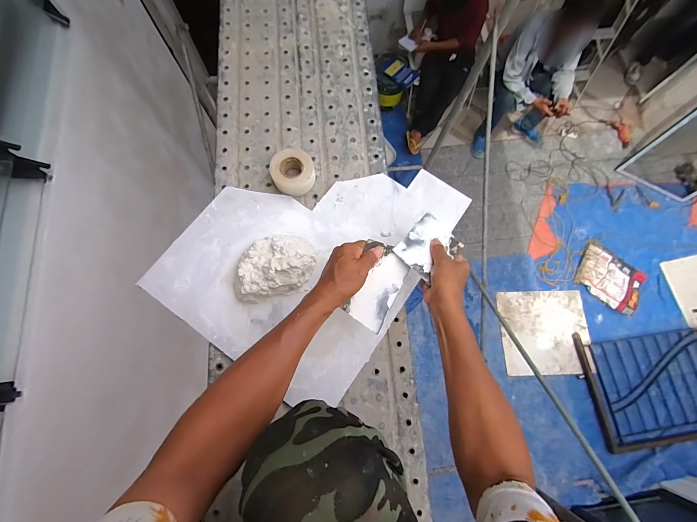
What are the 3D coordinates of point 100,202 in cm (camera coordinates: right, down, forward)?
(-97.6, -23.0, 120.7)

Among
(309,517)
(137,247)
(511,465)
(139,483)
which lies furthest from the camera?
(137,247)

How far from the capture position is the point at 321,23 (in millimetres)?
962

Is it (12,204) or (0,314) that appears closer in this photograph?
(0,314)

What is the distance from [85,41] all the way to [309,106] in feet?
4.034

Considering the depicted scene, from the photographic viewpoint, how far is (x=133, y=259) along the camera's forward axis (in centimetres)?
129.4

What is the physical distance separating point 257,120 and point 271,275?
47.2 centimetres

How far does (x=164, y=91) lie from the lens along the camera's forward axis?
197.4 centimetres

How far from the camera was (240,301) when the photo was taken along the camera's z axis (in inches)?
26.21

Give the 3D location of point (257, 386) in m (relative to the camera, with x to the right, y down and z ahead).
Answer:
(-0.109, 0.151, 0.368)

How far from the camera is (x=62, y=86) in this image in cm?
116.3

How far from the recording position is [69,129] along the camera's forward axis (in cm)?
116.0

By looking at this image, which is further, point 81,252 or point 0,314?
point 81,252

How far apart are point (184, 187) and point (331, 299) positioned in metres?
1.921

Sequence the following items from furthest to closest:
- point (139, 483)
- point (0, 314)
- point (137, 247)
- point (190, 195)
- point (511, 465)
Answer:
point (190, 195) → point (137, 247) → point (0, 314) → point (511, 465) → point (139, 483)

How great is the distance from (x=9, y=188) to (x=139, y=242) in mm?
507

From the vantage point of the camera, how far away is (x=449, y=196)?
2.518ft

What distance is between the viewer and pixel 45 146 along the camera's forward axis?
1039 mm

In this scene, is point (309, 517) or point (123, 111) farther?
point (123, 111)

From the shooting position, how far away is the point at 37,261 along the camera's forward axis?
0.908 metres

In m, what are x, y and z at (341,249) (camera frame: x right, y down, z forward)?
(-0.011, -0.019, 0.477)

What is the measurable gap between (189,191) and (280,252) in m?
1.675

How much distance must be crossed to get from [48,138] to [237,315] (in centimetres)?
103.7
